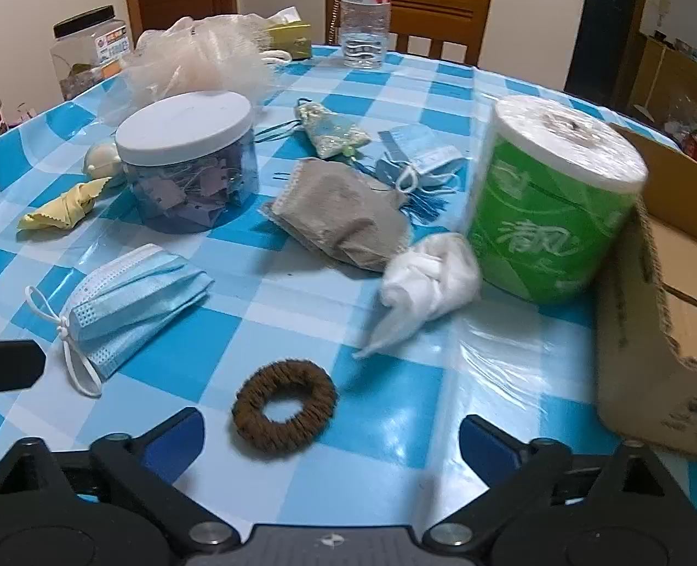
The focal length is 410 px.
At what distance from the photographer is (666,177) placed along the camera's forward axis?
0.28m

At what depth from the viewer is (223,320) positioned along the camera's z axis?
0.22m

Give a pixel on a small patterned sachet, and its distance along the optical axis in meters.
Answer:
[330, 129], 0.337 meters

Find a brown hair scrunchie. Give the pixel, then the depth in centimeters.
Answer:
[284,410], 18.3 centimeters

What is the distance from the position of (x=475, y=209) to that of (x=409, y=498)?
0.17 metres

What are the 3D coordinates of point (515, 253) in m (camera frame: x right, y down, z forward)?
(0.096, -0.018, 0.221)

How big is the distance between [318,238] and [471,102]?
0.35m

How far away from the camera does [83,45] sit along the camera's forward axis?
39.7 cm

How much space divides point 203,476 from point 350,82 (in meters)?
0.48

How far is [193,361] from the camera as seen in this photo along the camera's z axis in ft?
0.65

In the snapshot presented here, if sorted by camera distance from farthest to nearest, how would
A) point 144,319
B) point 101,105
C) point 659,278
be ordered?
1. point 101,105
2. point 144,319
3. point 659,278

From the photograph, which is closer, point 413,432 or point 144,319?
point 413,432

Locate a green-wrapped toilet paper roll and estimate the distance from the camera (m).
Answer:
[553,196], 0.186 m

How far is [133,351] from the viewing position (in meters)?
0.20

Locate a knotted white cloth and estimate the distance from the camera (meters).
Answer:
(425, 279), 0.199 meters

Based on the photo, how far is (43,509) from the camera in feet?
0.15

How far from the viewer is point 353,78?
1.641 feet

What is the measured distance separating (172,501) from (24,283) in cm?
27.4

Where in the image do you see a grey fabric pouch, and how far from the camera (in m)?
(347, 213), 0.242 m

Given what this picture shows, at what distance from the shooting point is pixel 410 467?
16.7 cm

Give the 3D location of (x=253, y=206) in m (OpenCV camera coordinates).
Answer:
(-0.069, -0.057, 0.293)

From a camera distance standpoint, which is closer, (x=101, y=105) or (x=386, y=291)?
(x=386, y=291)
